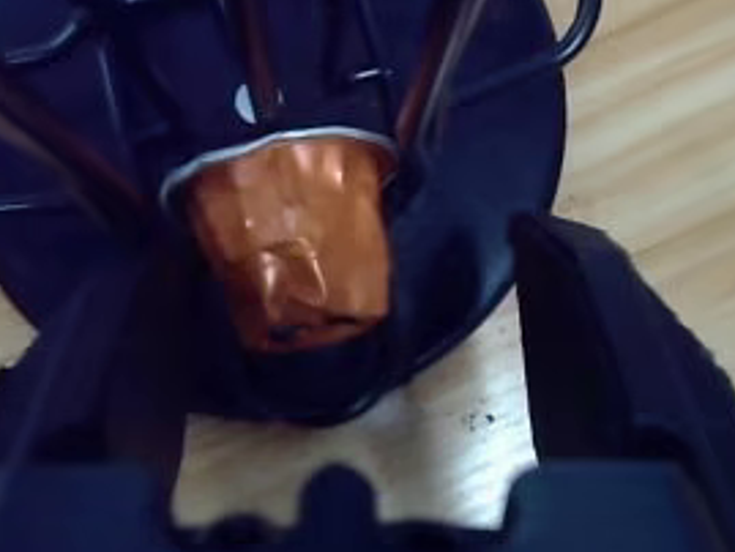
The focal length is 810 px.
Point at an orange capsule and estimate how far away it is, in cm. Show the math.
Position in the image: (288, 239)
Edge pixels: (273, 136), (297, 350)
Span in pixels = √((297 - 273)² + (350 - 136)²) = 215 px
True span ≈ 3.0 cm
Distance = focal length × true span / span in pixels = 810 × 3.0 / 215 = 11.3 cm
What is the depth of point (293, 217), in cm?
11.2
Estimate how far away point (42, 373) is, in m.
0.079
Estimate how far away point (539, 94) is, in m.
0.147
